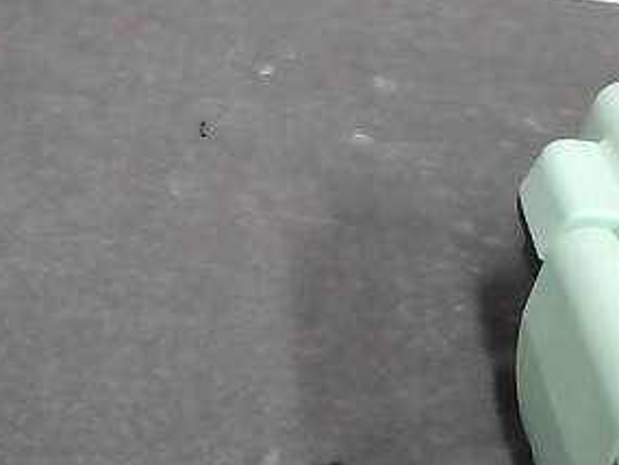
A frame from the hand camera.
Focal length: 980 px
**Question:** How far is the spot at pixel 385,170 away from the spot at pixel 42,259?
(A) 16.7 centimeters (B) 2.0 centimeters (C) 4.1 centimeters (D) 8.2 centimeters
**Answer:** A

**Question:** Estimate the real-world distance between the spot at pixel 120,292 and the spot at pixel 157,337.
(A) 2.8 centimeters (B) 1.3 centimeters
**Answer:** A

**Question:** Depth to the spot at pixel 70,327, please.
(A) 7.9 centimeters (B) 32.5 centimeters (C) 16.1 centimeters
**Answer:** B

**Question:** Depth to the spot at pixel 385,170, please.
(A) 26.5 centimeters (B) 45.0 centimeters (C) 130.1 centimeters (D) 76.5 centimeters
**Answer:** B

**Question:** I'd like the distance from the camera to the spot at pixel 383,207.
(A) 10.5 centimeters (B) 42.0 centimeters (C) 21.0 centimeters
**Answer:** B

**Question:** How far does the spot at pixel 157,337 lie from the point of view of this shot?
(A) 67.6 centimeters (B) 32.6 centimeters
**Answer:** B

